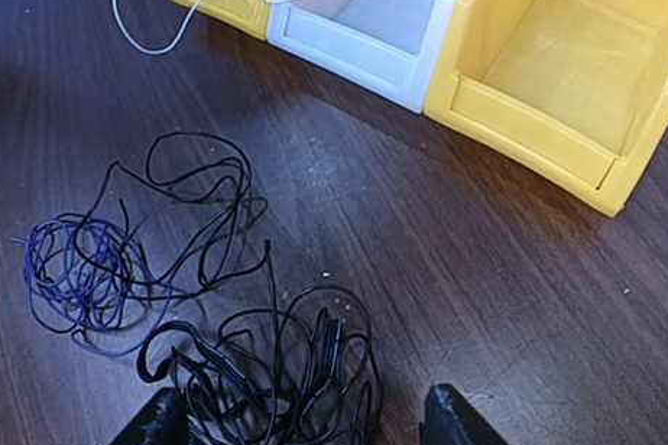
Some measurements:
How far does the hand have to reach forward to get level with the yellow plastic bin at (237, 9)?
Roughly 286mm ahead of the tips.
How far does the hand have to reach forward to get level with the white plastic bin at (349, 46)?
Roughly 224mm ahead of the tips.
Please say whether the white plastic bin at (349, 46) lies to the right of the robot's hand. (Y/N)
Y
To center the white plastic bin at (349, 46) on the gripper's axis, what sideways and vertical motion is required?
Shift 28mm to the right and 29mm up.
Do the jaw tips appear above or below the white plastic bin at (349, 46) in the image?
The jaw tips appear below the white plastic bin at (349, 46) in the image.
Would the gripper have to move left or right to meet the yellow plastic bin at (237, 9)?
Should be left.
